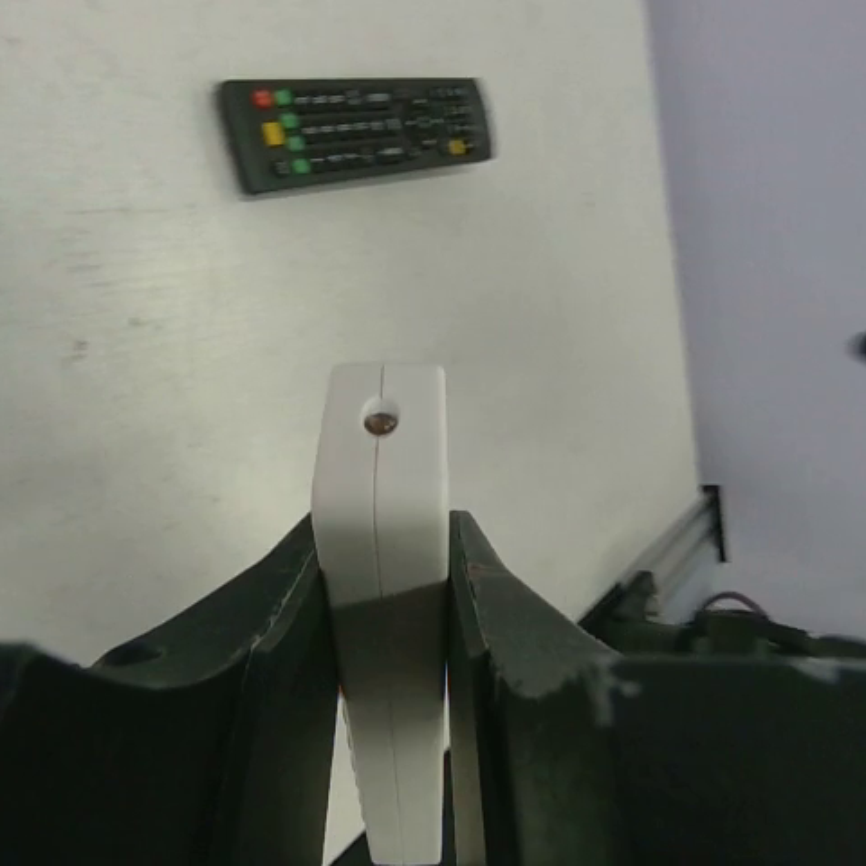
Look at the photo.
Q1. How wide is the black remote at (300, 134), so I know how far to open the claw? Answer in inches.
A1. 1.8

